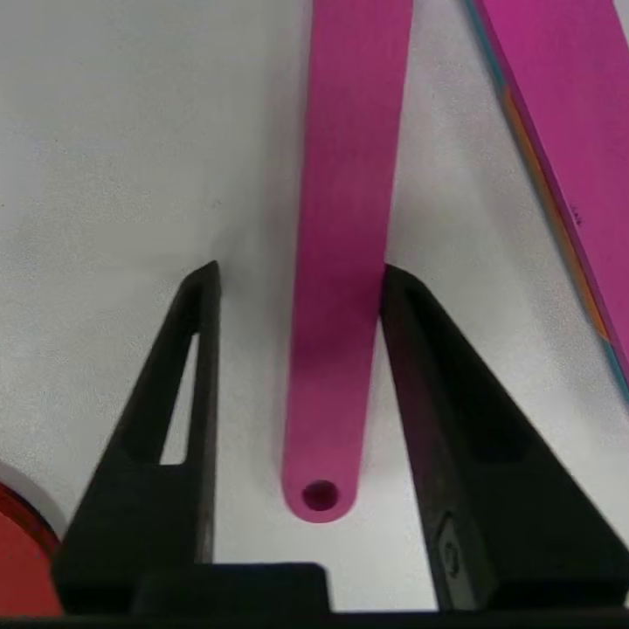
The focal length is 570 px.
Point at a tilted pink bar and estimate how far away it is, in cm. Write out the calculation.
Position in the image: (347, 263)
Endpoints: (296, 256), (384, 263)
Apparent size = √((384 − 296)² + (263 − 256)²) = 88 px
Physical size ≈ 1.8 cm
Depth = focal length × physical size / apparent size = 570 × 1.8 / 88 = 11.7 cm
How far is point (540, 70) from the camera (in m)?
0.103
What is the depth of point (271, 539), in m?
0.148
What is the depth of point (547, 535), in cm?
6.5
